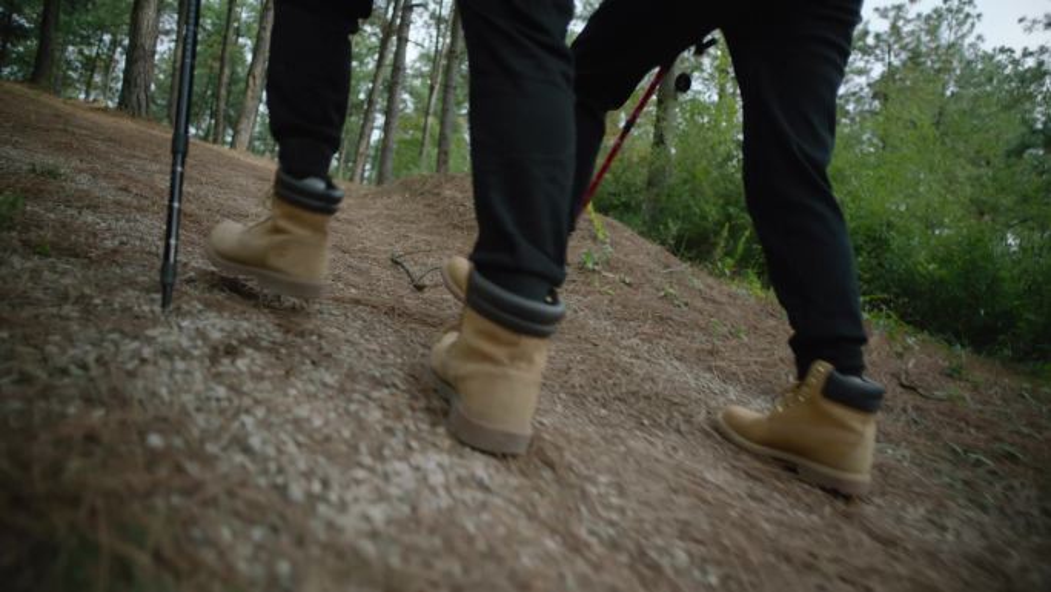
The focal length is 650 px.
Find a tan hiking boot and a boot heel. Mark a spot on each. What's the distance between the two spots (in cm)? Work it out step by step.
Tan hiking boot: pixel (495, 366), depth ≈ 71.8 cm
Boot heel: pixel (484, 434), depth ≈ 70.2 cm
Difference across the image ≈ 7.2 cm
Depth difference = 71.8 − 70.2 = 1.6 cm
Total distance = √(difference across the image² + depth difference²) = √(7.2² + 1.6²) = 7.4 cm
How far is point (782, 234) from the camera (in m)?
0.92
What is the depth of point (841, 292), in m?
0.88
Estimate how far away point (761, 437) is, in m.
0.95
